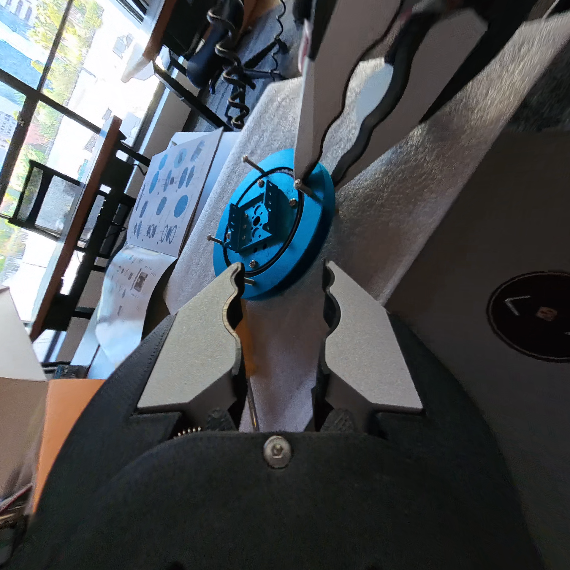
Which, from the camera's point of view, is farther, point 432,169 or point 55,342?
point 55,342

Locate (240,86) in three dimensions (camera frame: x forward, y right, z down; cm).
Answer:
(47.2, -8.9, -39.2)

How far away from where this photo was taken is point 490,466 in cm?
5.1

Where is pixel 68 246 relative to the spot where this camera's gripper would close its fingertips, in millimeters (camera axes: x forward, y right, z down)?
(925, -977, -158)

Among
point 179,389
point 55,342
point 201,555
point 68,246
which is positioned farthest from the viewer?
point 55,342

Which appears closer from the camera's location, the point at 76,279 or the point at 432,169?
the point at 432,169

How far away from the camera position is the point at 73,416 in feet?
0.917

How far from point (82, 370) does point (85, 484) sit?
2.236 feet

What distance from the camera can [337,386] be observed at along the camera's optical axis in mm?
68

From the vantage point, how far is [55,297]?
46.56 inches

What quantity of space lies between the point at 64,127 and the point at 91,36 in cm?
88.6

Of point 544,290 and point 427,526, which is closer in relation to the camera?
point 427,526

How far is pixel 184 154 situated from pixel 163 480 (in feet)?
1.638

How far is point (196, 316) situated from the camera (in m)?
0.092

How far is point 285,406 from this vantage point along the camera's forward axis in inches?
6.31

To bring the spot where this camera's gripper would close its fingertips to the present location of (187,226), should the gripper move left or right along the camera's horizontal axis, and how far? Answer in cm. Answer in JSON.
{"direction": "left", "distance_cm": 14.3}

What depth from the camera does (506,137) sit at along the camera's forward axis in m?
0.116

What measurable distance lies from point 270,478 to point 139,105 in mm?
3773

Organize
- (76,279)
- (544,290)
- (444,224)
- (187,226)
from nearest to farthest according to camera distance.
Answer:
(544,290) → (444,224) → (187,226) → (76,279)

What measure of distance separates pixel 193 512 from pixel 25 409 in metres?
0.454

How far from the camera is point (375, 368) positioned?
0.236 ft

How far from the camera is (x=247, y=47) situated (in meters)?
2.294

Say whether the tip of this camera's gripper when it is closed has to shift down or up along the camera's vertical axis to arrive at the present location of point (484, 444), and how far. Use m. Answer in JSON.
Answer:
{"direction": "down", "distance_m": 0.051}

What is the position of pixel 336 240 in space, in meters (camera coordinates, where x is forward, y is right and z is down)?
(0.166, 0.036, -0.031)

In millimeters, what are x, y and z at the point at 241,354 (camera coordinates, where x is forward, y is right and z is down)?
(77, -14, 22)

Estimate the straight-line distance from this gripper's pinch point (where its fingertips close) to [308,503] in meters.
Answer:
0.122

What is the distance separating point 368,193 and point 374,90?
0.061 metres
